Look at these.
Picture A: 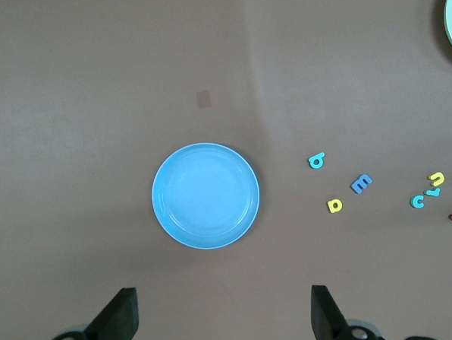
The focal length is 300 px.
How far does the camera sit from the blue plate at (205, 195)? I'd say 0.561 m.
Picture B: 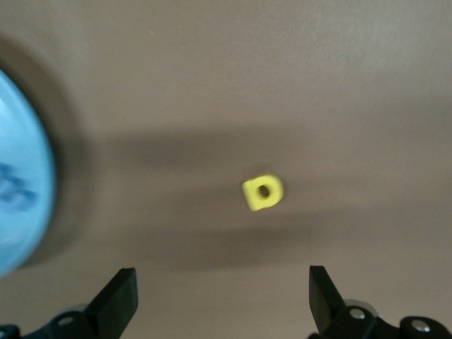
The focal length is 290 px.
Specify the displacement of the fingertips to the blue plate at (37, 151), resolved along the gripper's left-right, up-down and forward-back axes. Approximately 0.143 m to the left, 0.065 m up and 0.057 m forward.
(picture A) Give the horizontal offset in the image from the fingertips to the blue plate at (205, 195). Close to 0.064 m to the left.
